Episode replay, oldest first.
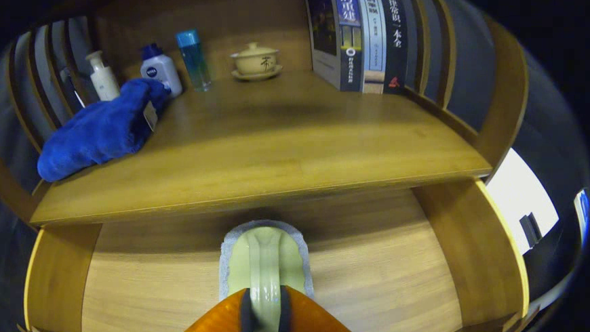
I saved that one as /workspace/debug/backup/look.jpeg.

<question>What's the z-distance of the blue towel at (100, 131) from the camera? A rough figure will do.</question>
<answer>About 157 millimeters</answer>
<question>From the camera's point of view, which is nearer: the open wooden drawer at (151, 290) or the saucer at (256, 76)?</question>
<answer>The open wooden drawer</answer>
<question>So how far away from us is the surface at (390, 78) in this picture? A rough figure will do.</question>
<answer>About 282 millimeters</answer>
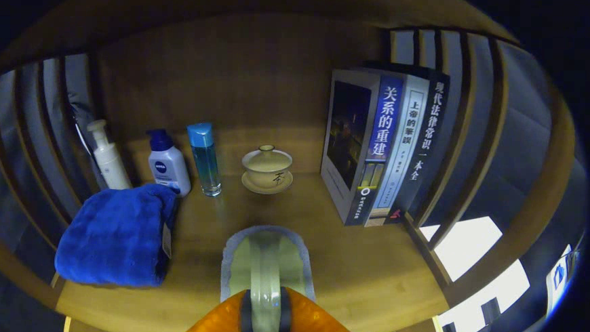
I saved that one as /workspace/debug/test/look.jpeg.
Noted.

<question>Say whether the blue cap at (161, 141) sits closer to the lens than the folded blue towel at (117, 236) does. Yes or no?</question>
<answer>No</answer>
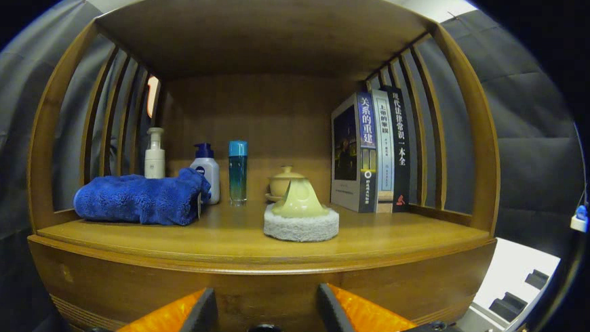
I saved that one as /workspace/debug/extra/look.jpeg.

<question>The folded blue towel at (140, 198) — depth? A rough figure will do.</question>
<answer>About 196 millimeters</answer>
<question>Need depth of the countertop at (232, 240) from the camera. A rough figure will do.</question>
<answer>About 179 millimeters</answer>
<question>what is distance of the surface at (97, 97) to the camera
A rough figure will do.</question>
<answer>About 229 millimeters</answer>
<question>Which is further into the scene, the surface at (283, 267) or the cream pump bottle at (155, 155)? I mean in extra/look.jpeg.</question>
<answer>The cream pump bottle at (155, 155)</answer>
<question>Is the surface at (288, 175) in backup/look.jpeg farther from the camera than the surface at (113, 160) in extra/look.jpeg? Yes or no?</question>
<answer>No</answer>
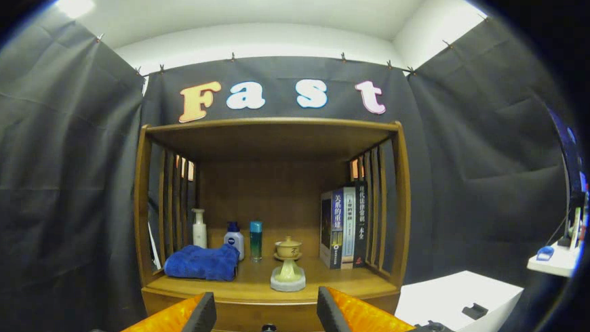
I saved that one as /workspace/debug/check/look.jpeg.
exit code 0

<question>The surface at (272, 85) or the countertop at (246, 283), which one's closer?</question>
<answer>The countertop at (246, 283)</answer>
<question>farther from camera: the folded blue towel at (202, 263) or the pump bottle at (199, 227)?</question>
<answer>The pump bottle</answer>
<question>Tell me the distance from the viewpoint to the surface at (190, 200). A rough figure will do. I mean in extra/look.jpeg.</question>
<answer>About 227 millimeters</answer>
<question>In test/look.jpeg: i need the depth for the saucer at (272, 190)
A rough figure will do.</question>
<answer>About 369 millimeters</answer>
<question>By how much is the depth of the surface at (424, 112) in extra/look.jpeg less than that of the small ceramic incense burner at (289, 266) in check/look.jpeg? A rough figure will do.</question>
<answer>77 millimeters</answer>
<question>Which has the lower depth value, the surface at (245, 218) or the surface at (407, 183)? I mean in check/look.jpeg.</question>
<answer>The surface at (407, 183)</answer>
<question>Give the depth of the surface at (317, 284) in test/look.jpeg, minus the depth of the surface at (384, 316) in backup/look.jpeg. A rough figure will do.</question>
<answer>60 millimeters</answer>
